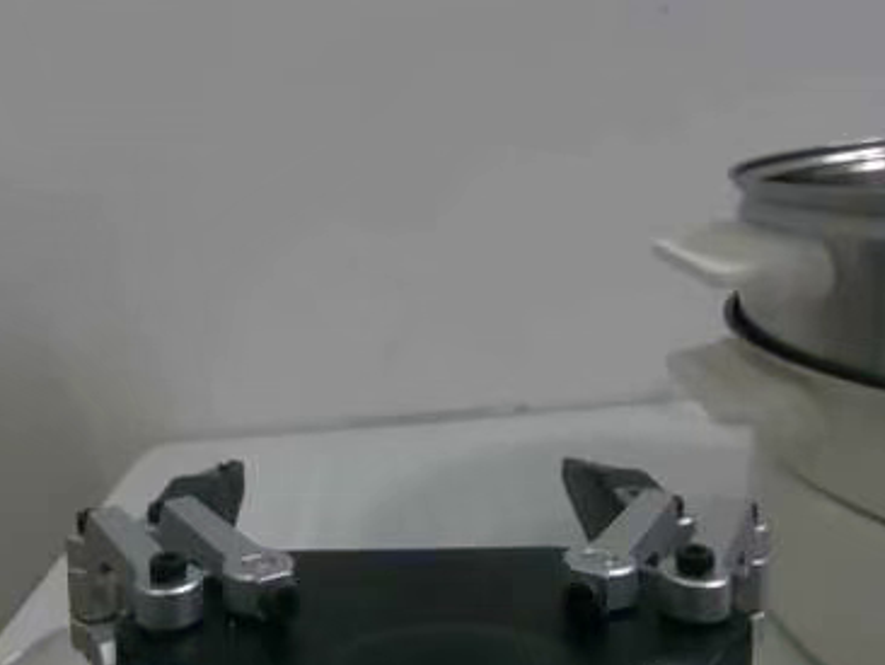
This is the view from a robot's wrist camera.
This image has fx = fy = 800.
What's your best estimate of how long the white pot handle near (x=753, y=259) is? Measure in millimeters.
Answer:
~78 mm
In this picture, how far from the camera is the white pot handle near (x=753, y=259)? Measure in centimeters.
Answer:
~31.3 cm
